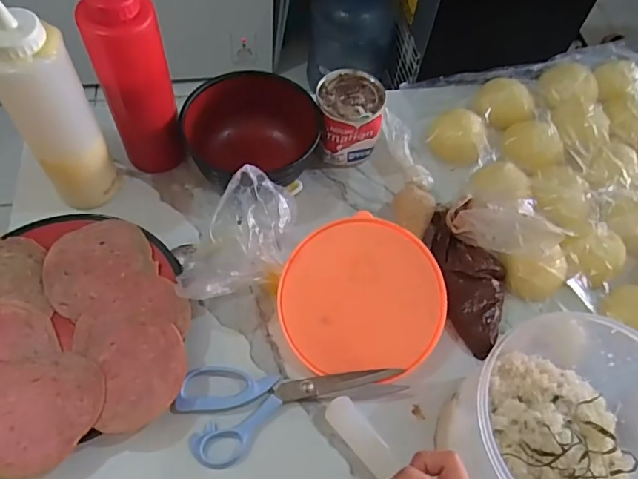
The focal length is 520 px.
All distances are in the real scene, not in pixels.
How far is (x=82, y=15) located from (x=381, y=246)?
32.0cm

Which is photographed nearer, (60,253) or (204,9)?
(60,253)

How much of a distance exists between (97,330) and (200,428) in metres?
0.132

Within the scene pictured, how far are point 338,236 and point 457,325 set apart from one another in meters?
0.148

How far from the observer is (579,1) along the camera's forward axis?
1.553 meters

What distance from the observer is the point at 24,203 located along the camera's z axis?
54.7cm

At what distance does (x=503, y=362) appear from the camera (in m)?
0.435

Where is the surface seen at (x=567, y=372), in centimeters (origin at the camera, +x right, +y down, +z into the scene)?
(20.9, 11.2, 43.6)

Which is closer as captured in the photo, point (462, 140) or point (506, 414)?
point (506, 414)

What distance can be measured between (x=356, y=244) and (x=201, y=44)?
1.459 metres

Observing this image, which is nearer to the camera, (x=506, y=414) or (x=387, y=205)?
(x=506, y=414)

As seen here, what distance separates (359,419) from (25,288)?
33.1cm

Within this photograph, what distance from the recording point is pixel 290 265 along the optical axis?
18.83 inches

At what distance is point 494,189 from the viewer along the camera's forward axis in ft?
1.742

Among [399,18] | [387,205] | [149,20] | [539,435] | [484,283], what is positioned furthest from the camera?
[399,18]

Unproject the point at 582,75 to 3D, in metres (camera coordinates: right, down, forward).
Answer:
(0.327, -0.204, 0.645)

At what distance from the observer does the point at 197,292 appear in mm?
448

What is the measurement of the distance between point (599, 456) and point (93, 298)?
1.484ft

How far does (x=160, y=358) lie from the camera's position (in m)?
0.446

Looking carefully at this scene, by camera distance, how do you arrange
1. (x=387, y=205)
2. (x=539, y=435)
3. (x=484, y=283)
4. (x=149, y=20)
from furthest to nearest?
1. (x=387, y=205)
2. (x=484, y=283)
3. (x=149, y=20)
4. (x=539, y=435)

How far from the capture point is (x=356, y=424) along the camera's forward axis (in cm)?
44.2

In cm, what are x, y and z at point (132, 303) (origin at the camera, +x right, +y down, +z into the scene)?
(-17.4, 6.0, 48.5)

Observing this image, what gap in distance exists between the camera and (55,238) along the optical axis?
0.510m
